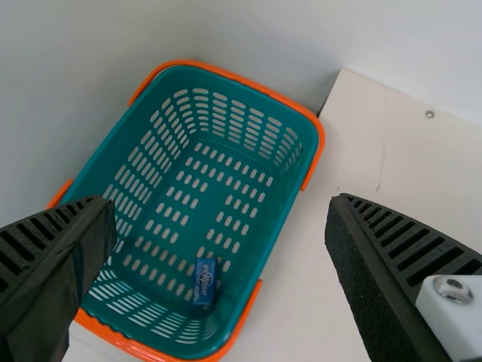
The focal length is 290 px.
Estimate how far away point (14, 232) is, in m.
0.09
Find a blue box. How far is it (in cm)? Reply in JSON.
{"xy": [204, 281], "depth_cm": 50.2}
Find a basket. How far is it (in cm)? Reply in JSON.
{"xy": [263, 241], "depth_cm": 38.3}
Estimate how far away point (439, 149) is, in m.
0.48
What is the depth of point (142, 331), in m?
0.35
